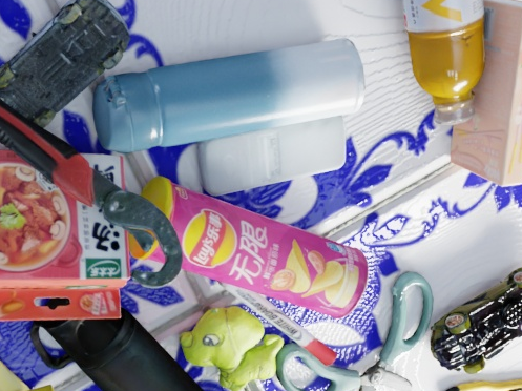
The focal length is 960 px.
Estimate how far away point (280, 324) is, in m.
0.899
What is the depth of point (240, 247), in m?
0.811
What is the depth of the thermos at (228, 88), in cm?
78.6
